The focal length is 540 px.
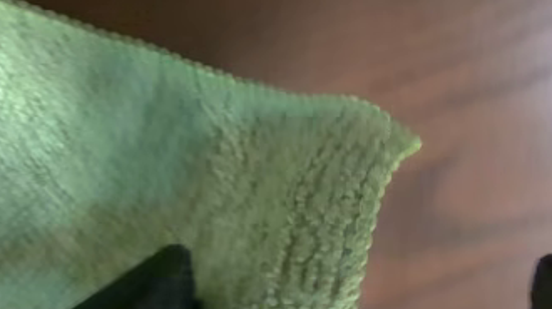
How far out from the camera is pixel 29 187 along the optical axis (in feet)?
0.479

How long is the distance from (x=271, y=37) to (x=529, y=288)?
6.31 inches

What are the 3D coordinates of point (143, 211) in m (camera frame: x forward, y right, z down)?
(0.149, -0.033, 0.014)

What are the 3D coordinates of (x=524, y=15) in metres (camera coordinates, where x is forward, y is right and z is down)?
(0.167, 0.082, -0.046)

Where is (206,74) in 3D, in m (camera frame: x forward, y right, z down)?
(0.143, -0.017, -0.021)

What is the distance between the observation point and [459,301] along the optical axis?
21.4 cm

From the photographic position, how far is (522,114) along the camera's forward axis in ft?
0.606

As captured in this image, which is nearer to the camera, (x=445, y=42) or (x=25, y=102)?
(x=25, y=102)

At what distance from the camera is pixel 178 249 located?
0.102 metres

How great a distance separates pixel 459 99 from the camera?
17.4 centimetres

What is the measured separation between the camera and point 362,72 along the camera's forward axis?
16.0 cm

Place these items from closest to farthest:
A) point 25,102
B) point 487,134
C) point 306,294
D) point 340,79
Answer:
point 306,294
point 25,102
point 340,79
point 487,134

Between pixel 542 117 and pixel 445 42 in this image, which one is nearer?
pixel 445 42

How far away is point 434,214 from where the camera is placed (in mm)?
191

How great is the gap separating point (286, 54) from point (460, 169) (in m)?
0.079

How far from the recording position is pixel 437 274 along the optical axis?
20.5 centimetres

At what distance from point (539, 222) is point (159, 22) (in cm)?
16.4

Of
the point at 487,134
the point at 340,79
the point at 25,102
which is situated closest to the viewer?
the point at 25,102

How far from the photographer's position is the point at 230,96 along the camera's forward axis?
0.465 ft

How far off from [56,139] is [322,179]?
0.239 feet

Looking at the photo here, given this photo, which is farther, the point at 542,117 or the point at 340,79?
the point at 542,117

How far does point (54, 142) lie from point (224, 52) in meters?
0.047

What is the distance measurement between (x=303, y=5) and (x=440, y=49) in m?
0.048
